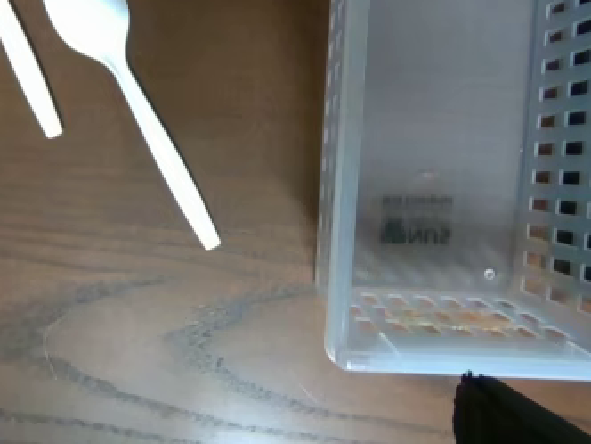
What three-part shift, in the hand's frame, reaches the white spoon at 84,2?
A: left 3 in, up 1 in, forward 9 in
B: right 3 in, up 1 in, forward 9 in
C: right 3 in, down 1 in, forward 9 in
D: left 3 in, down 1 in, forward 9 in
A: left 3 in, up 1 in, forward 9 in
